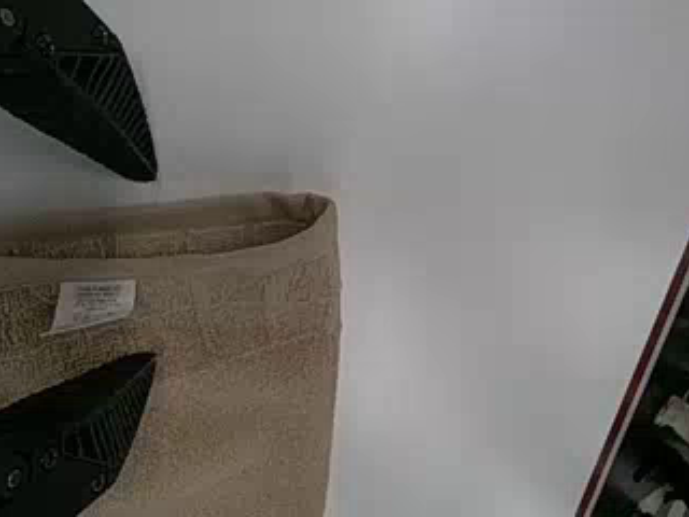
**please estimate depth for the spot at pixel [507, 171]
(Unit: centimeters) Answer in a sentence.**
The estimated depth of the spot at pixel [507, 171] from the camera is 28.8 centimeters.

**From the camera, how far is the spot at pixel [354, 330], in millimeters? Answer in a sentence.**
In camera coordinates, the spot at pixel [354, 330] has a depth of 270 millimeters.

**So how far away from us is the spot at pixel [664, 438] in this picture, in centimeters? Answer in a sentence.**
In this image, the depth of the spot at pixel [664, 438] is roughly 361.4 centimeters.

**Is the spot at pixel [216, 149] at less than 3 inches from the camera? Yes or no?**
No.

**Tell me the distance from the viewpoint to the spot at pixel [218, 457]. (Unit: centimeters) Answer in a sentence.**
Measured from the camera, the spot at pixel [218, 457] is 21.5 centimeters away.

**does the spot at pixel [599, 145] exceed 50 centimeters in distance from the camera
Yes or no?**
No.

